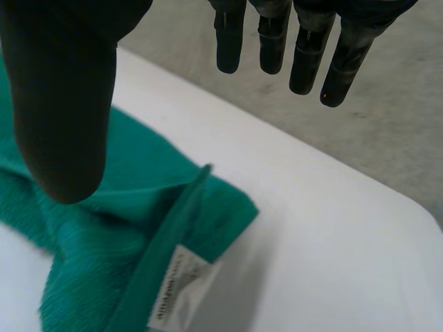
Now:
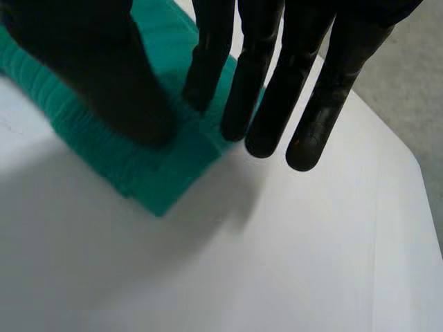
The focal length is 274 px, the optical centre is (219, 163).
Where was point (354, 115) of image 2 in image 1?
[353, 194]
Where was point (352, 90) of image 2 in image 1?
[343, 164]
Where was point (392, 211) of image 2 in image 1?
[424, 301]
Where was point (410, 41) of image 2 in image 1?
[377, 114]
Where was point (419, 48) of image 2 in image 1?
[386, 117]
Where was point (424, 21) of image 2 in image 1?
[381, 96]
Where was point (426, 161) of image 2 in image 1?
[438, 209]
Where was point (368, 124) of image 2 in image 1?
[369, 196]
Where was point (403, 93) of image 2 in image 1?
[389, 155]
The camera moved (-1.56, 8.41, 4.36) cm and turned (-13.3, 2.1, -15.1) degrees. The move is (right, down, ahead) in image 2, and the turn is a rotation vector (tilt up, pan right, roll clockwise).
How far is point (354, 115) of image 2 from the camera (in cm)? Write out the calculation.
In image 1: (353, 194)
Lens distortion: small
Without the rotation = (353, 194) rotated by (13.3, -2.1, 15.1) degrees = (335, 163)
Parallax in y = 163 - 115 = 48 px
Pixels from centre = 163 - 163 = 0 px
Depth = (focal length * move down - pixels from centre * move ahead) / parallax = (274 * 8.41 - 0 * 4.36) / 48 = (2304.34 - 0) / 48 = 2304.34 / 48 = 48.0 cm
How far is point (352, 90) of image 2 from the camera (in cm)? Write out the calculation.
In image 1: (343, 164)
Lens distortion: small
Without the rotation = (343, 164) rotated by (13.3, -2.1, 15.1) degrees = (336, 132)
Parallax in y = 132 - 90 = 42 px
Pixels from centre = 132 - 163 = -31 px
Depth = (focal length * move down - pixels from centre * move ahead) / parallax = (274 * 8.41 - (-31) * 4.36) / 42 = (2304.34 - (-135.16)) / 42 = 2439.5 / 42 = 58.1 cm
